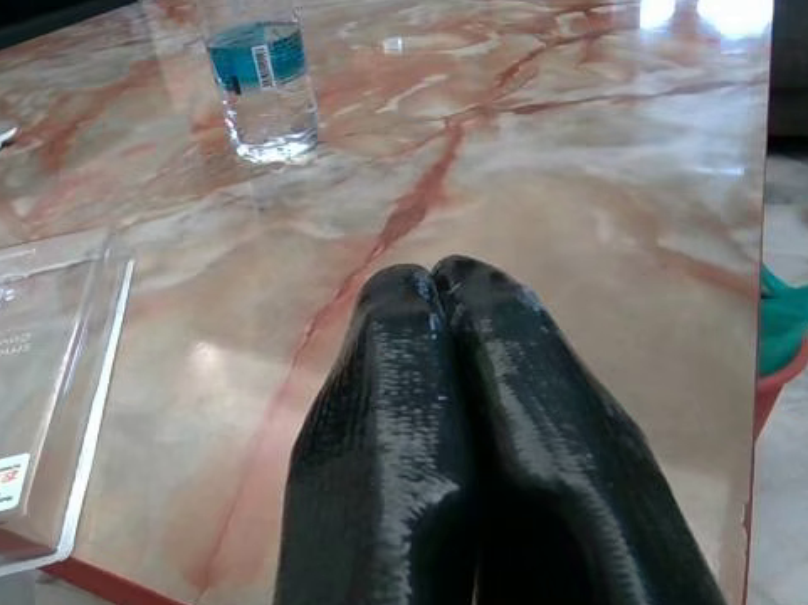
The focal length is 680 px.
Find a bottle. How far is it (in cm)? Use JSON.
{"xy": [249, 24], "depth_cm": 33.5}
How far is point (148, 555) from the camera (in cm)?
17.7
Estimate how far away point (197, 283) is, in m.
0.286
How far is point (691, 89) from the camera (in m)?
0.375
